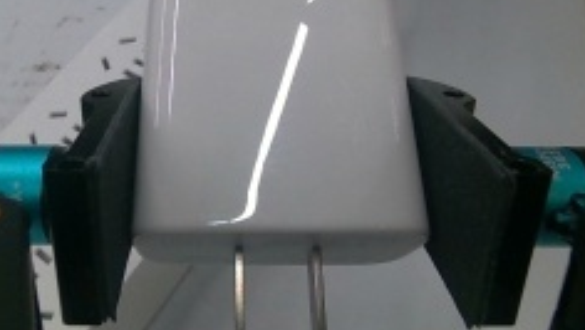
### What's the camera depth reading for the white plug-in charger seen at [273, 125]?
A: 7 inches
B: 3 inches
B

### What's the z-distance of the point at [53, 135] from the camera?
A: 5 inches
B: 8 inches
B

### Tell me the distance from the camera to the point at [167, 192].
A: 3 inches
B: 2 inches
C: 5 inches
A

### Estimate, in the real 3D scene, the distance from the point at [365, 301] to the white plug-in charger seen at [273, 125].
A: 4 inches
B: 8 inches
A

